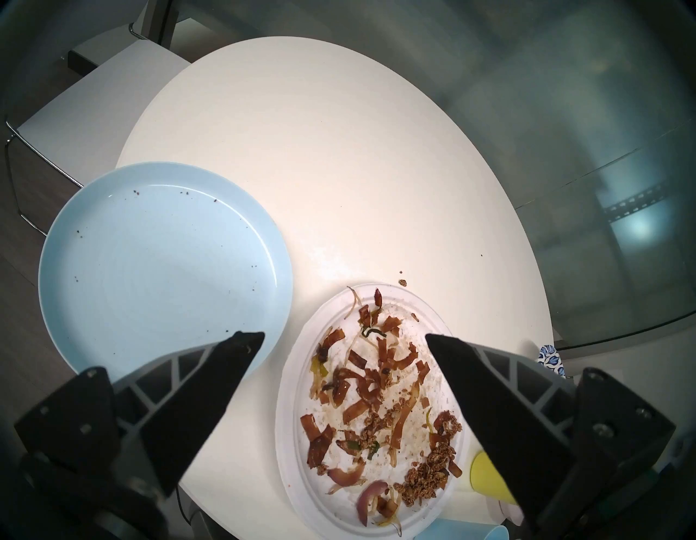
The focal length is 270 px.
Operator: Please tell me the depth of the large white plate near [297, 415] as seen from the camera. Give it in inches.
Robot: 8.0
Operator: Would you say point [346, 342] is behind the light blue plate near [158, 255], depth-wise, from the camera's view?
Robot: Yes.
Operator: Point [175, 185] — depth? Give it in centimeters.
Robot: 21.4
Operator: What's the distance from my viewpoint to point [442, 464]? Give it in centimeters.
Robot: 27.0
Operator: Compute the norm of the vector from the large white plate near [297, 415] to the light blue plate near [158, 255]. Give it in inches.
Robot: 6.6
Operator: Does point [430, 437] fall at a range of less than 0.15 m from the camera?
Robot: No.
